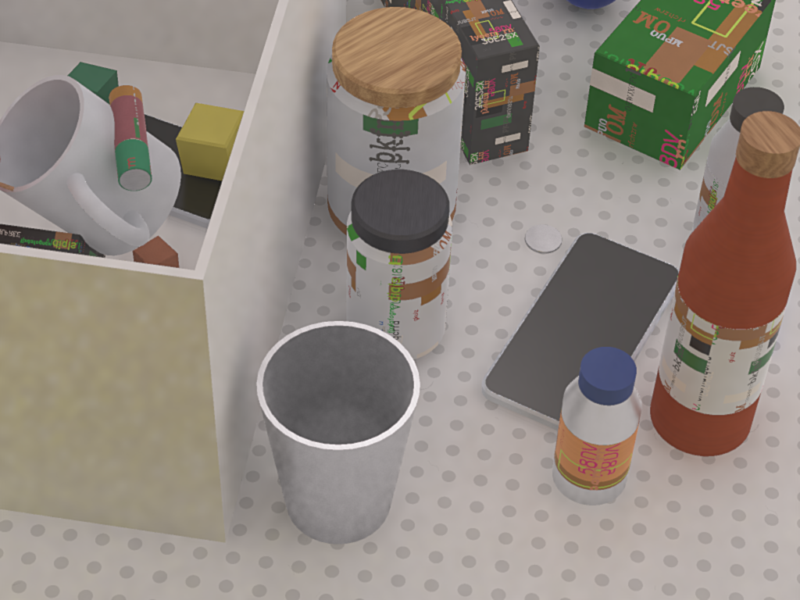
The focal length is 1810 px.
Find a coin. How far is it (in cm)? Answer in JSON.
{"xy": [543, 239], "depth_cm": 115.2}
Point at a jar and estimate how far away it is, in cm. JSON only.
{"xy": [400, 258], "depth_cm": 101.3}
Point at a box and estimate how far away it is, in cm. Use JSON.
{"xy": [674, 73], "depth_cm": 116.0}
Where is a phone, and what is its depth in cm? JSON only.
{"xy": [577, 322], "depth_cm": 109.9}
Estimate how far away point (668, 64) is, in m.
1.165
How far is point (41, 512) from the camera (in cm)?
100.6
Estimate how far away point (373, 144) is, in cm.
107.0
